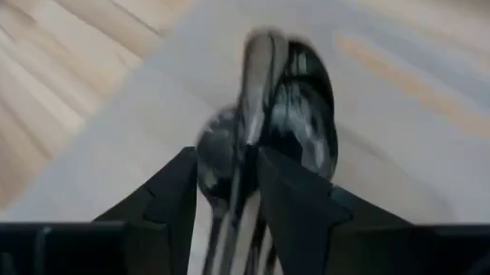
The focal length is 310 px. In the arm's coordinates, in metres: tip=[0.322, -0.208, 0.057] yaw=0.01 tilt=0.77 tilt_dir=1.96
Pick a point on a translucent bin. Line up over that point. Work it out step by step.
Translucent bin: pixel (376, 171)
Going straight down, the gripper lands at: (239, 161)
Offset right in the picture ≈ 0.056 m
Offset up in the picture ≈ 0.000 m
Picture right, in the arm's axes = (cos(yaw), sin(yaw)) = (cos(0.01), sin(0.01)) = (1.000, 0.010)
Picture up, in the arm's axes = (-sin(yaw), cos(yaw)) = (-0.010, 1.000)
Move = offset right × picture right + offset up × picture up = 0.056 × (1.000, 0.010) + 0.000 × (-0.010, 1.000) = (0.056, 0.001) m
Goal = tip + move = (0.322, -0.208) + (0.056, 0.001) = (0.378, -0.207) m
Length of the move = √(0.056² + 0.001²) = 0.056 m
Lined up already (within 0.02 m)? 0.056 ≥ 0.02, so no
